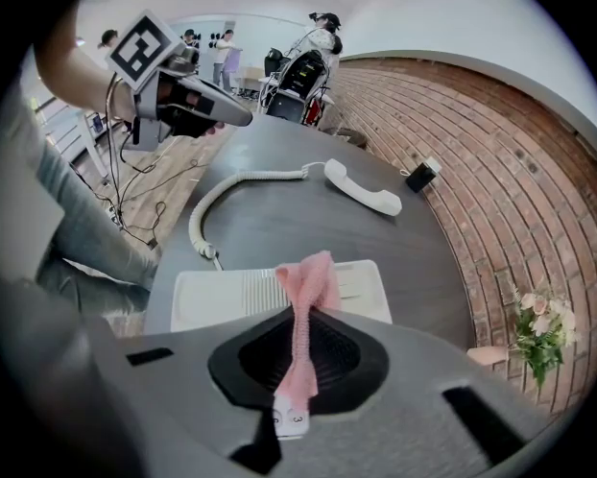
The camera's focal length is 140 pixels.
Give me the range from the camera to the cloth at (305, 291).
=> The camera is 105 millimeters from the cloth at (305, 291).
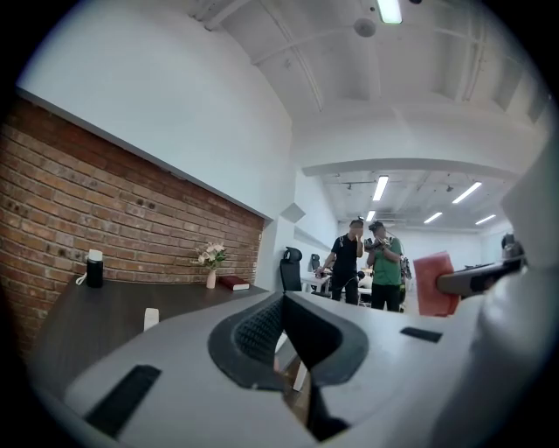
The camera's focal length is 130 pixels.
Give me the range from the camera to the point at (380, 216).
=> The camera is 4525 millimeters from the point at (380, 216).
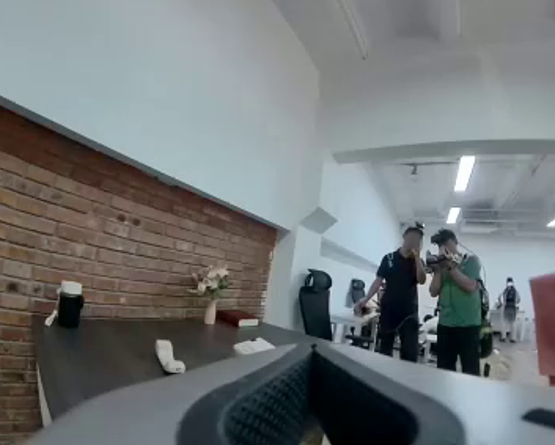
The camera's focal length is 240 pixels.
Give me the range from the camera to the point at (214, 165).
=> The camera is 1231 millimeters from the point at (214, 165).
